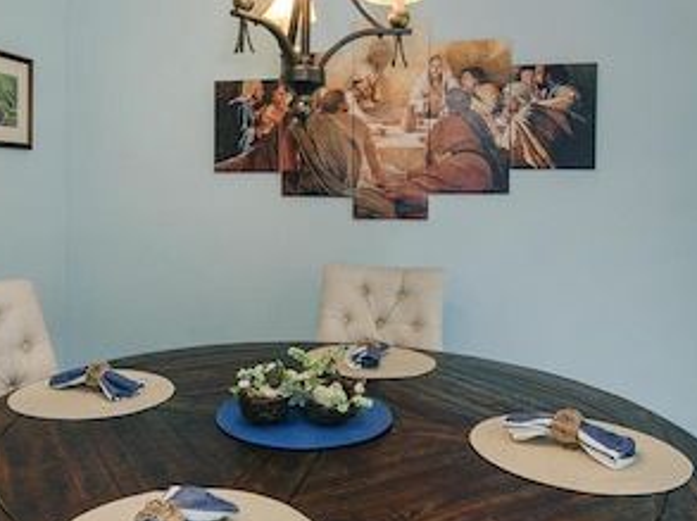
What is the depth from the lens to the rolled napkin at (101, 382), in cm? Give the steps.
Edges: (53, 374), (139, 393)
True size across the line of sight: about 20.8 cm
Size in the image = sqrt((139 - 53)^2 + (393 - 374)^2) = 88 px
Focal length: about 670 px
Depth = focal length * true size / size in the image = 670 * 20.8 / 88 = 158.4 cm
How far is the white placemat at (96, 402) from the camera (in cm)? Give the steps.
Edges: (9, 408), (174, 386)
True size across the line of sight: about 37.7 cm
Size in the image = sqrt((174 - 9)^2 + (408 - 386)^2) = 166 px
Depth = focal length * true size / size in the image = 670 * 37.7 / 166 = 152.2 cm
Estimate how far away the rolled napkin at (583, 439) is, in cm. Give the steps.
Edges: (505, 416), (637, 454)
True size across the line of sight: about 25.7 cm
Size in the image = sqrt((637 - 505)^2 + (454 - 416)^2) = 137 px
Depth = focal length * true size / size in the image = 670 * 25.7 / 137 = 125.7 cm
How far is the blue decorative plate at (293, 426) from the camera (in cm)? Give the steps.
Edges: (215, 425), (392, 425)
True size across the line of sight: about 35.6 cm
Size in the image = 392 - 215 = 177 px
Depth = focal length * true size / size in the image = 670 * 35.6 / 177 = 134.8 cm
